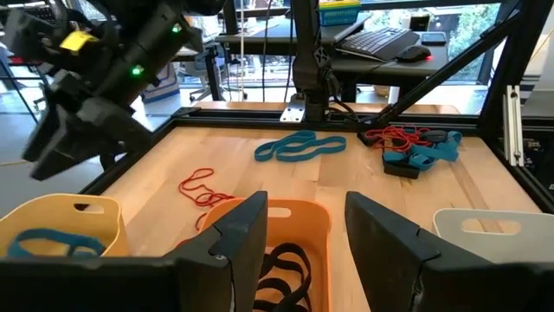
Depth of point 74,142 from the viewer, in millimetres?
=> Point 74,142 sits about 256 mm away.
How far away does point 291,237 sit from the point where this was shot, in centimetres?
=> Roughly 35.7 cm.
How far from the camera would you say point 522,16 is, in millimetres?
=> The camera is 467 mm from point 522,16.
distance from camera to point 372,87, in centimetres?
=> Approximately 104.0 cm.
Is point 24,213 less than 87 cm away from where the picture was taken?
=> yes
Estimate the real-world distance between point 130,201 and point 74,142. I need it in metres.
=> approx 0.249 m
